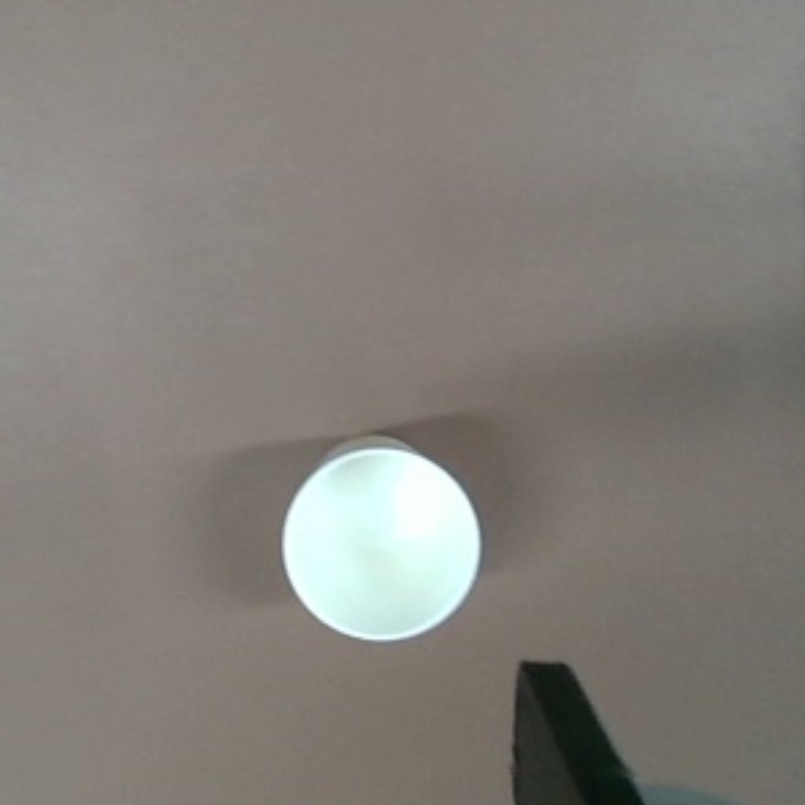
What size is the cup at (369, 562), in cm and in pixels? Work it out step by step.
Actual size ≈ 7.7 cm
Edge pixels: (327, 625), (434, 465)
Size in pixels = √((434 - 327)² + (625 - 465)²) = 192 px
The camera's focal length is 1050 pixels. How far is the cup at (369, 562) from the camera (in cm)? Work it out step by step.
Depth = focal length · actual size / size in pixels = 1050 · 7.7 / 192 = 42.1 cm
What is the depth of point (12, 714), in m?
0.518
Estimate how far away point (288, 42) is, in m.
0.481
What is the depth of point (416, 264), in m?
0.487
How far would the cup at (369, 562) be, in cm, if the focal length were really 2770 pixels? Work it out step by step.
Depth = focal length · actual size / size in pixels = 2770 · 7.7 / 192 = 111.1 cm
